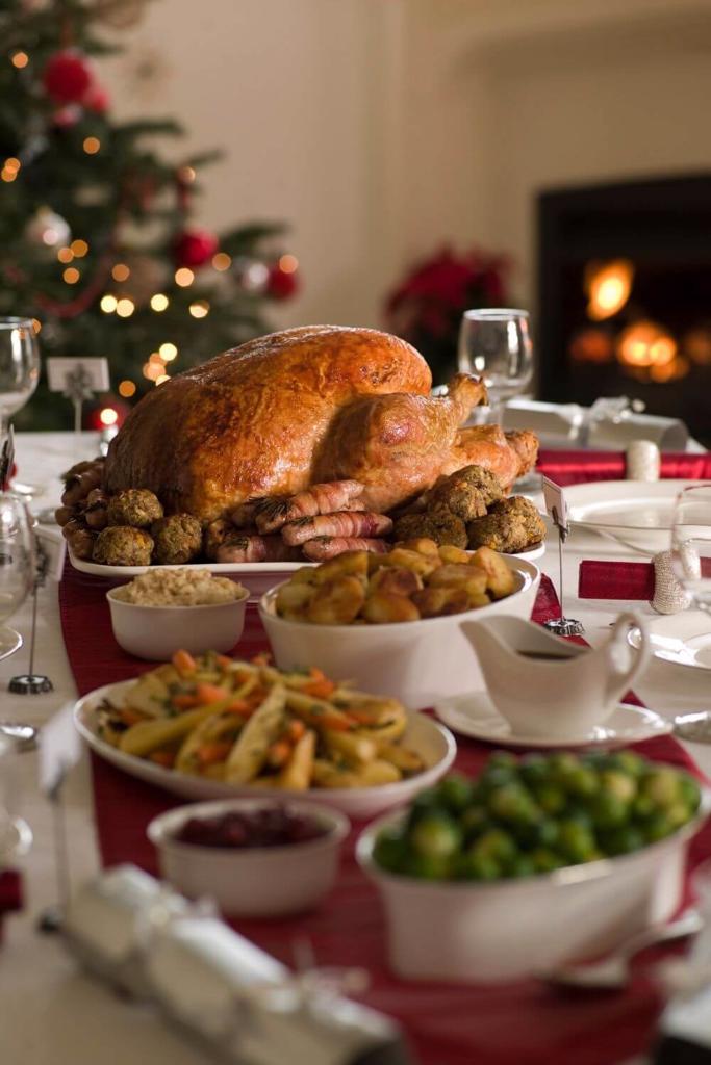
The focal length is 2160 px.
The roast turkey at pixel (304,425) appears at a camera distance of 6.8 ft.
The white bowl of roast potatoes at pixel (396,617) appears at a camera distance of 5.3 ft.
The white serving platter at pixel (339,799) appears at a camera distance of 4.6 ft.
